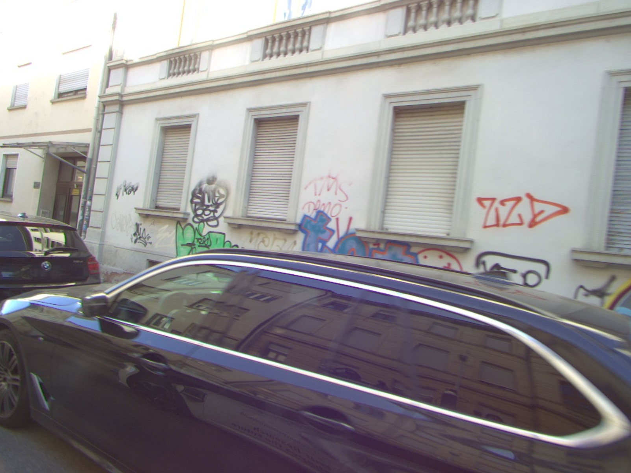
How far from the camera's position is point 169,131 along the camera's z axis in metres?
8.89

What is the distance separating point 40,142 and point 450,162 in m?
12.0

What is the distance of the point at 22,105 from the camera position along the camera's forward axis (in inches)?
498

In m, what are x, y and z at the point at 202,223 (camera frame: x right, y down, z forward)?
(-2.27, -0.25, 7.86)

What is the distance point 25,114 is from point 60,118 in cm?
230

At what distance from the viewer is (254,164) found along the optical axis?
7450mm

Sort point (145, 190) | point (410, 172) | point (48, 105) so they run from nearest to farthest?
point (410, 172) → point (145, 190) → point (48, 105)

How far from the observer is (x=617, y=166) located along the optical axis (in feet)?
14.9

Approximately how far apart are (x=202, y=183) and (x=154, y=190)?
5.40ft

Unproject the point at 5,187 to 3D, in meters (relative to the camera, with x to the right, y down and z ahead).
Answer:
(-10.43, -1.58, 13.18)

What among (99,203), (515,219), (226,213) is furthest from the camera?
(99,203)

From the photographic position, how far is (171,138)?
8801 millimetres

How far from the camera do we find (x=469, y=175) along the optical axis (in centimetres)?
520

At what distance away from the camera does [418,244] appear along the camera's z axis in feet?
18.0

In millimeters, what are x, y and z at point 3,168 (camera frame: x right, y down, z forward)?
(-10483, -2213, 13184)

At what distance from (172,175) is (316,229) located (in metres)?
4.11

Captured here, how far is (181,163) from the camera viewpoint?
28.1 feet

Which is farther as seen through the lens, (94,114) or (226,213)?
(94,114)

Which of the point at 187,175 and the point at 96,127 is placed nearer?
the point at 187,175

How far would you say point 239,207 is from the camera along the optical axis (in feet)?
24.1

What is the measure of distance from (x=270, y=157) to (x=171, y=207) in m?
2.81

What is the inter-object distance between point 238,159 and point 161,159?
2509 millimetres

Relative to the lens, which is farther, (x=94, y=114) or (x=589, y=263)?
(x=94, y=114)
